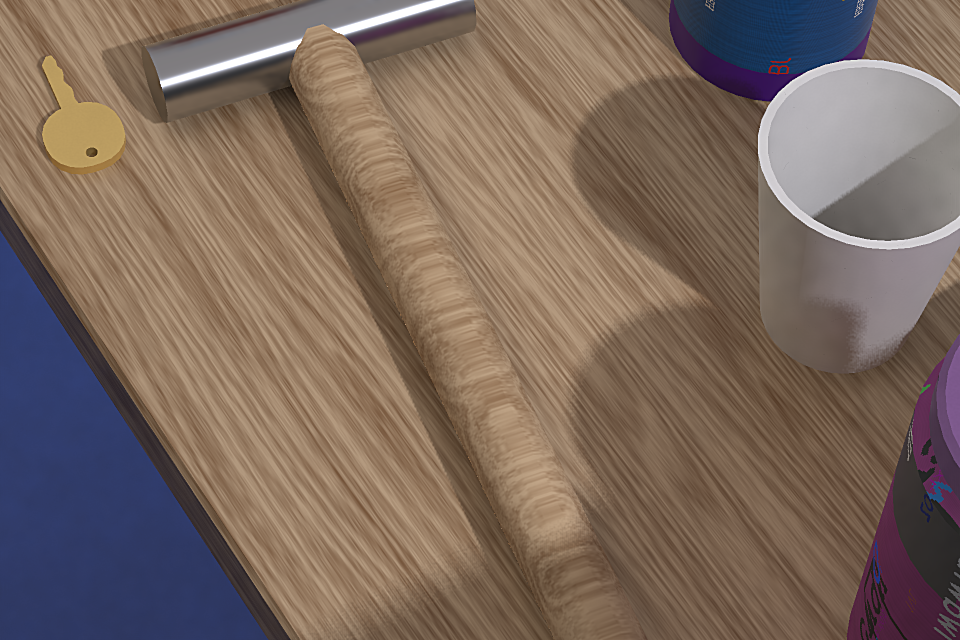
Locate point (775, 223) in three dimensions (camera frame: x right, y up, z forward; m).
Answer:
(0.088, 0.029, 0.832)

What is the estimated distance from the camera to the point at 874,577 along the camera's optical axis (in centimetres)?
78.0

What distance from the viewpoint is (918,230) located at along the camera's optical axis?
88.1cm

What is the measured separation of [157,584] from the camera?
182.4cm

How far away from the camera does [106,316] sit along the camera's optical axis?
888 mm

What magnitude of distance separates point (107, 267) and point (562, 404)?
0.154m

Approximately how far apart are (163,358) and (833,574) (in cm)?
22.0

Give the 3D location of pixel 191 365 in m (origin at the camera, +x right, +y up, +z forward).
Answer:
(-0.091, -0.014, 0.879)

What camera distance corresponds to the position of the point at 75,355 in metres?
1.920

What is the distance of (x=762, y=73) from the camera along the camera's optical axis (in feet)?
3.057

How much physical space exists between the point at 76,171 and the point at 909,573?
322 millimetres

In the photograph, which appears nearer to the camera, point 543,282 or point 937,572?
point 937,572

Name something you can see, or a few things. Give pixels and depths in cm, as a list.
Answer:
- key (80,129): 92.4 cm

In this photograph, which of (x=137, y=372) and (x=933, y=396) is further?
(x=137, y=372)

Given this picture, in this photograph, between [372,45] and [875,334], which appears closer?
[875,334]

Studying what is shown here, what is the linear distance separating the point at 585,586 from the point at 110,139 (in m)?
0.234

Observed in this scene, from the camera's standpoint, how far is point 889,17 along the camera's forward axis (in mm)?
968

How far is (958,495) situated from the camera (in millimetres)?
709
